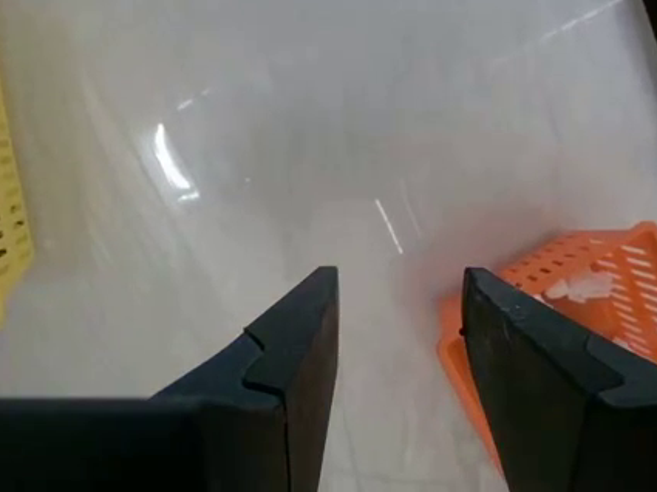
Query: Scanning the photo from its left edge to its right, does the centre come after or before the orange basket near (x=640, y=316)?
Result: before
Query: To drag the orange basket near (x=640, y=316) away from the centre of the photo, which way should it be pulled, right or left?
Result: right
